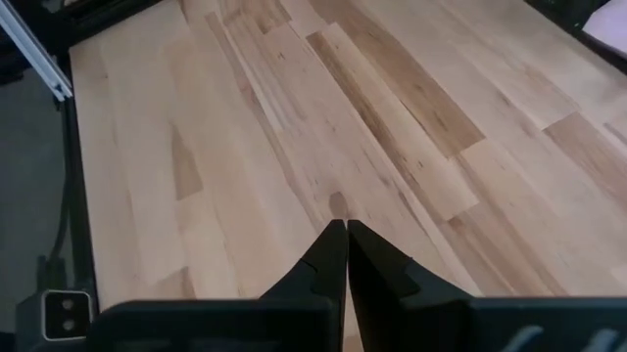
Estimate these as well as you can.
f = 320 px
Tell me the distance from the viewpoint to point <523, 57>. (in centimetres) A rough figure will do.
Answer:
The depth is 32 centimetres.
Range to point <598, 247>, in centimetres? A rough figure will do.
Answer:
24 centimetres.
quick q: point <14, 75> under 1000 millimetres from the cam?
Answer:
yes
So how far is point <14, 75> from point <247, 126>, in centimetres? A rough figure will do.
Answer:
It comes to 41 centimetres.
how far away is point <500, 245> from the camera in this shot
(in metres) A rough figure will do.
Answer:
The depth is 0.25 metres.
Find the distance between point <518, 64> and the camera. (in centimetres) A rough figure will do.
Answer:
It's about 32 centimetres away.
